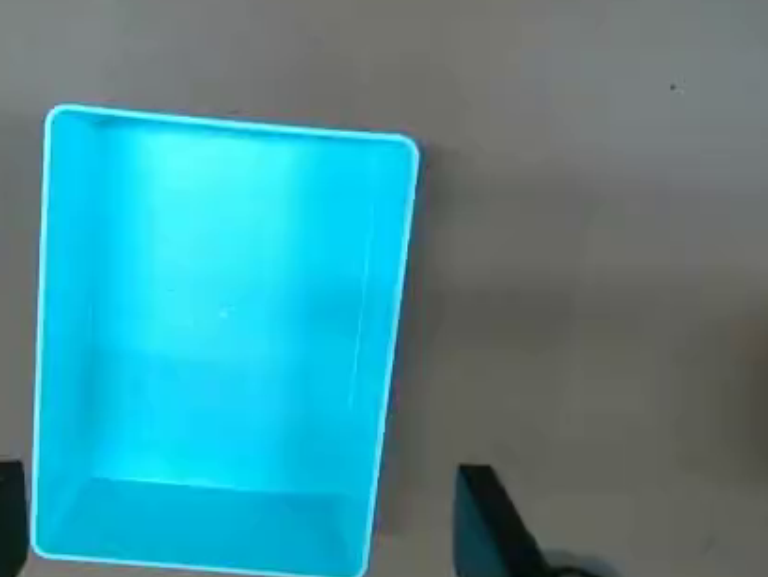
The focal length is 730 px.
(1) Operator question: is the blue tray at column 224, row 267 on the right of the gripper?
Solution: No.
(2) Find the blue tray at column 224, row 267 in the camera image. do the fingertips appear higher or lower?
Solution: Lower.
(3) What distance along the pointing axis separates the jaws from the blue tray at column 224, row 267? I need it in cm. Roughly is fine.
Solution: 43
